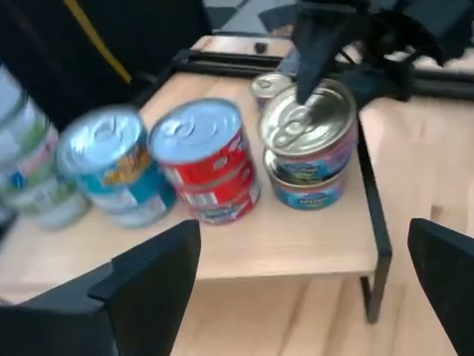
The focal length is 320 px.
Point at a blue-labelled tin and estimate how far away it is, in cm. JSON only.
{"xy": [105, 161], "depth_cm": 28.0}
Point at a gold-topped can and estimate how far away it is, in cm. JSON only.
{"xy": [309, 133], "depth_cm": 27.9}
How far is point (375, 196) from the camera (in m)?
0.298
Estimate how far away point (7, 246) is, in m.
0.362
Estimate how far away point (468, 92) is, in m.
0.602
